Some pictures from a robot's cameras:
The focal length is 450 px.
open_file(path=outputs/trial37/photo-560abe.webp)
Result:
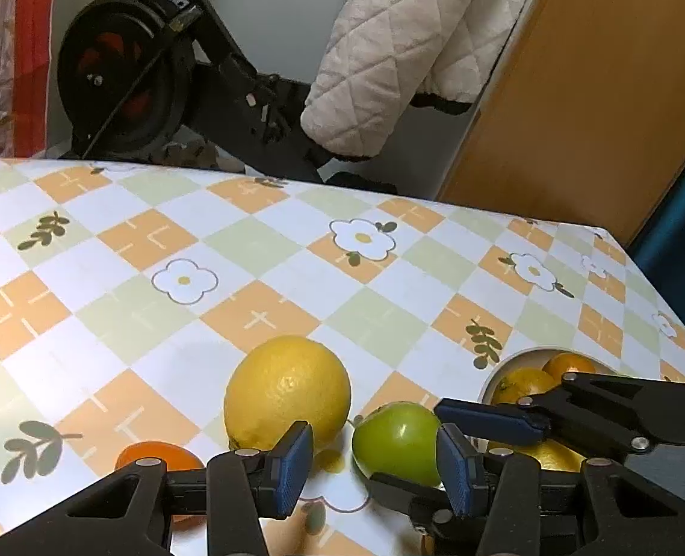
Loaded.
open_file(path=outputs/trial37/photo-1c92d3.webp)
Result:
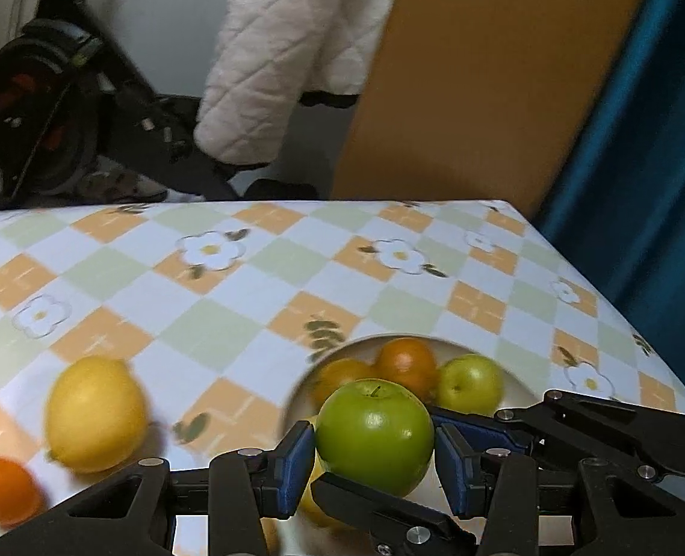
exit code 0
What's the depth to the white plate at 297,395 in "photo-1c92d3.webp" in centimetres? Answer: 24.9
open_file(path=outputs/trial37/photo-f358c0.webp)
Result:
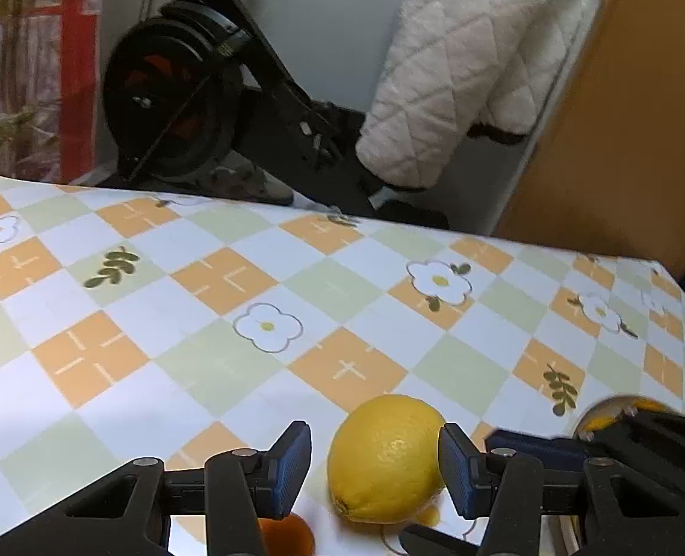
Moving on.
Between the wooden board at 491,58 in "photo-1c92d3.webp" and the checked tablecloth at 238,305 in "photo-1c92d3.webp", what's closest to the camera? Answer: checked tablecloth
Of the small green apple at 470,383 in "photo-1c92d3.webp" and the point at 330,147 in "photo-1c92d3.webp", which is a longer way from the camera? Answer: point at 330,147 in "photo-1c92d3.webp"
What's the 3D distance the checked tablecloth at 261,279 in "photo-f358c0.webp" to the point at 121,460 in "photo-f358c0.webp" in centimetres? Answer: 16.0
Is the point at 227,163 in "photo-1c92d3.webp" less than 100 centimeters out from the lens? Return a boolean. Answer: true
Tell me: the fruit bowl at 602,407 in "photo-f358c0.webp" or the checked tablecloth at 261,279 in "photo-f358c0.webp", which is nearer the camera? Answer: fruit bowl
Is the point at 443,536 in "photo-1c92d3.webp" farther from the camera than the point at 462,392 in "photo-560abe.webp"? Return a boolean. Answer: false
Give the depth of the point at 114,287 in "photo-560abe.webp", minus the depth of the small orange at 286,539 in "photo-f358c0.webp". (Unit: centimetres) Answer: 10.6
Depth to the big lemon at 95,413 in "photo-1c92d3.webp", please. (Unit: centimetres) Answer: 18.4
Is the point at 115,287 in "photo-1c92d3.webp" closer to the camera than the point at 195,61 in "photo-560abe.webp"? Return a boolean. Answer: true
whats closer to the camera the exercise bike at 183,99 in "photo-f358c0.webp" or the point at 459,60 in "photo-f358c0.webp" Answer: point at 459,60 in "photo-f358c0.webp"
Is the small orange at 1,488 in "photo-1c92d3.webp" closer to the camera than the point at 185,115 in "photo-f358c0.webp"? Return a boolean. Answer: true
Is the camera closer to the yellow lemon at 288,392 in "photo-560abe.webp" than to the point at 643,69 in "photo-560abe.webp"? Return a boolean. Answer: true
